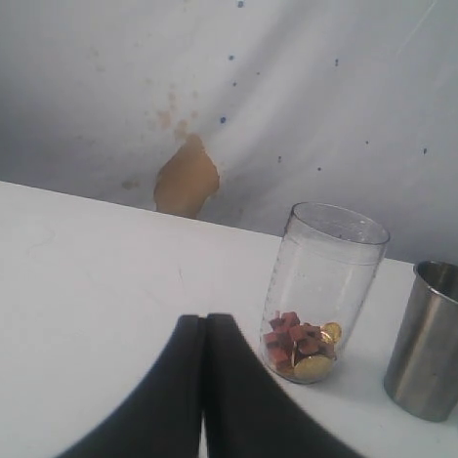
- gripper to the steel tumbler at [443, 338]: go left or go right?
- Right.
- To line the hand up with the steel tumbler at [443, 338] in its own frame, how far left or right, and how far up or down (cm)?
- Right 20.0 cm, down 16.5 cm.
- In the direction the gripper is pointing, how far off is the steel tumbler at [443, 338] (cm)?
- 23.7 cm.
